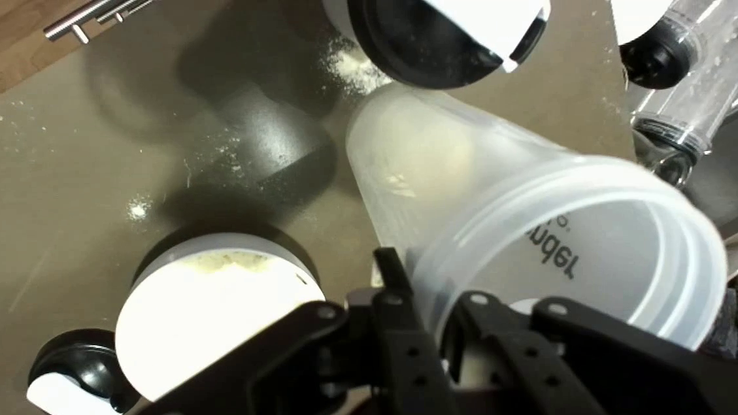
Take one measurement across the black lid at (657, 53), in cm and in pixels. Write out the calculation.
Real size: about 7.1 cm
Edge pixels: (644, 34), (678, 83)
Size in pixels = sqrt((678 - 644)^2 + (83 - 34)^2) = 60 px
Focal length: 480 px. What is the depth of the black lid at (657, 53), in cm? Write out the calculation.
Distance = focal length * real size / size in pixels = 480 * 7.1 / 60 = 56.8 cm
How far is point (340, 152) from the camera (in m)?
0.40
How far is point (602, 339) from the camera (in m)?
0.11
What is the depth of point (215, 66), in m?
0.35
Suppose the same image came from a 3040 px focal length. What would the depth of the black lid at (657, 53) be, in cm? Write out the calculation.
Distance = focal length * real size / size in pixels = 3040 * 7.1 / 60 = 359.7 cm
